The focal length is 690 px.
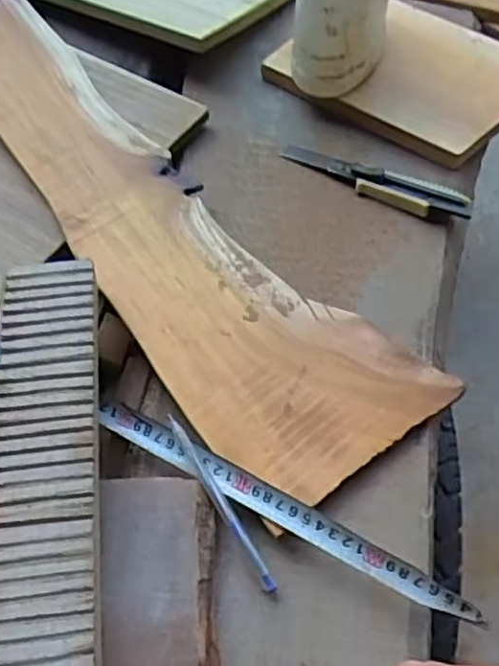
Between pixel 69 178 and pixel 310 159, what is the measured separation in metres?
0.226

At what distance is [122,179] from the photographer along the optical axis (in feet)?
1.981

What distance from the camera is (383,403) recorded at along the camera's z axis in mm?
513

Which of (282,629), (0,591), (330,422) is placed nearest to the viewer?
(0,591)

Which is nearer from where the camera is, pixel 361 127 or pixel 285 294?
pixel 285 294

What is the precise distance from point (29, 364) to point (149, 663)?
0.208m

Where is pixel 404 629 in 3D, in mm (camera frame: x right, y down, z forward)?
(100, 190, 440)

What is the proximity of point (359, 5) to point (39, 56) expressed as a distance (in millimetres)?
311

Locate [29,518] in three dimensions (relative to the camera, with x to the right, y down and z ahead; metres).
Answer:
(-0.133, 0.112, 0.409)

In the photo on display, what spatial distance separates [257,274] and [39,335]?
0.181 meters

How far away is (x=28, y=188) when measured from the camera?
1.993ft

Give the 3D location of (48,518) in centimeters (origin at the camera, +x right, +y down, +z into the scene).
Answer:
(-12.1, 11.2, 41.0)

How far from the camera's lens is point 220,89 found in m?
0.703

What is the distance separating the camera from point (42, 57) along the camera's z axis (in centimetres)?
68.1

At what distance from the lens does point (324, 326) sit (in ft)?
1.784

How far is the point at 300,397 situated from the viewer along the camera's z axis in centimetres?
50.7

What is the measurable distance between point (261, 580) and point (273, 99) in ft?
1.585

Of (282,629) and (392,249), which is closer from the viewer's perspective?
(282,629)

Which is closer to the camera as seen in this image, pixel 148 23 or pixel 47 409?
pixel 47 409

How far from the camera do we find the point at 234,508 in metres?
0.465

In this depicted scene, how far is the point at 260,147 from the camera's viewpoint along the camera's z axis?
26.63 inches

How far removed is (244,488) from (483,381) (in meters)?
0.902

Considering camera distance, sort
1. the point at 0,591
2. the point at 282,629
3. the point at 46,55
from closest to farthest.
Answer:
the point at 0,591 → the point at 282,629 → the point at 46,55
